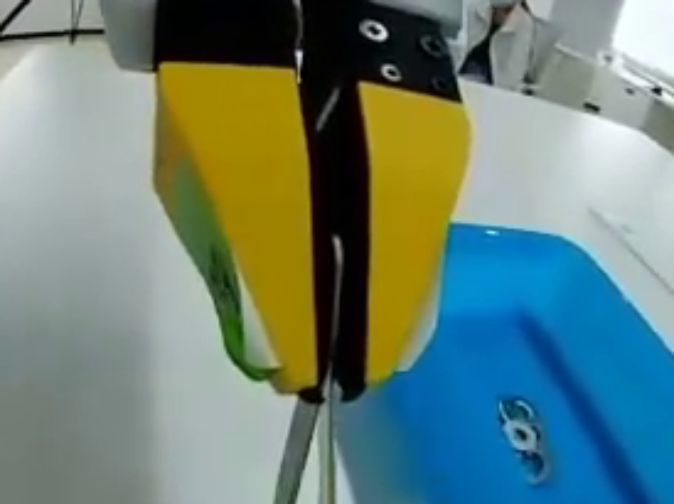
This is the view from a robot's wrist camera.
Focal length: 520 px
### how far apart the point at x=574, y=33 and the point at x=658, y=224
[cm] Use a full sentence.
distance from the point at x=574, y=33 to the point at x=658, y=224 is roughly 403.7cm

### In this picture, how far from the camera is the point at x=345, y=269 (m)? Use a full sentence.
The point at x=345, y=269 sits 0.080m from the camera.

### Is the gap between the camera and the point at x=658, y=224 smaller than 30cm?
nope

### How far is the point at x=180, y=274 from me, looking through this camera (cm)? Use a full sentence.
Along the camera's viewing axis, the point at x=180, y=274 is 25.4cm out.

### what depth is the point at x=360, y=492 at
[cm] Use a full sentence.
From where the picture was taken, the point at x=360, y=492 is about 17.0cm away.

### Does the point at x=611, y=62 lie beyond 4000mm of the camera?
nope

